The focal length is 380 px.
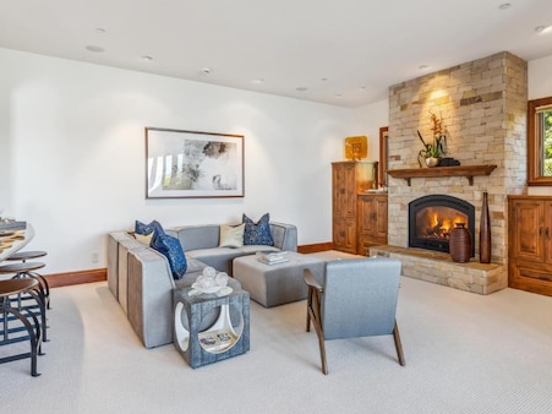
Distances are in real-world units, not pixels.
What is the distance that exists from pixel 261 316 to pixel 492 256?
3064 mm

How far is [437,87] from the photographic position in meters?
5.18

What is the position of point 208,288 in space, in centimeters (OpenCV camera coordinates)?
(-52, 64, 306)

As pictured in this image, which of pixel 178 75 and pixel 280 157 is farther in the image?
pixel 280 157

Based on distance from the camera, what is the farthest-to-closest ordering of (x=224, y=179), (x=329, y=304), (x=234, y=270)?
(x=224, y=179), (x=234, y=270), (x=329, y=304)

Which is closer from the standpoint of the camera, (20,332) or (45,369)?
(45,369)

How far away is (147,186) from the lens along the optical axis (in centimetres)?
567

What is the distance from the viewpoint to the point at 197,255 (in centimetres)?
509

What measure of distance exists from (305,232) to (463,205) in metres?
3.08

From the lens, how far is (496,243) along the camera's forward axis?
457cm

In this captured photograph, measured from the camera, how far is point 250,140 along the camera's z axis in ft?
21.4

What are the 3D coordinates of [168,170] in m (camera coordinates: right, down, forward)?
(-1.58, -0.55, 5.80)

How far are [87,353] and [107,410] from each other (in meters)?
0.95

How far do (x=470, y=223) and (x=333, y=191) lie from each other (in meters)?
3.03

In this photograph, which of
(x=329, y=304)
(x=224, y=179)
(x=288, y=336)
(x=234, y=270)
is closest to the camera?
(x=329, y=304)

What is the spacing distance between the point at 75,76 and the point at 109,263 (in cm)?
249

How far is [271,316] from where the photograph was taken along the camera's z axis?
12.7ft

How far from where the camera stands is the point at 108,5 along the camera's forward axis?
3.55 m

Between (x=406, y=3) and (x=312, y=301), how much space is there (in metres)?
2.78

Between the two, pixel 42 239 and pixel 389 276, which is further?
pixel 42 239

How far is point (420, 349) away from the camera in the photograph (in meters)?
2.95

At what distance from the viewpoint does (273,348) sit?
3.10 metres

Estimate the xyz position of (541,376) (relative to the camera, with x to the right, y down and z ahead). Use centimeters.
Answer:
(183, 117, 245)
